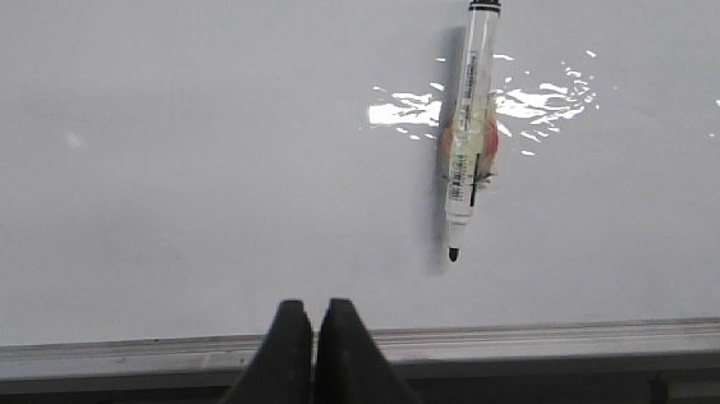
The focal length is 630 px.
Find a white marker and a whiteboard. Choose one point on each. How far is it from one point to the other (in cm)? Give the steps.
White marker: pixel (469, 118), depth ≈ 31.8 cm
Whiteboard: pixel (177, 90), depth ≈ 34.1 cm
Offset across the image ≈ 15.4 cm
Depth offset = 34.1 − 31.8 = 2.3 cm
Total distance = √(offset across the image² + depth offset²) = √(15.4² + 2.3²) = 15.6 cm
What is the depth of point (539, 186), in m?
0.348
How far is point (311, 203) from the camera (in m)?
0.348
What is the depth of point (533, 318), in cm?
35.6
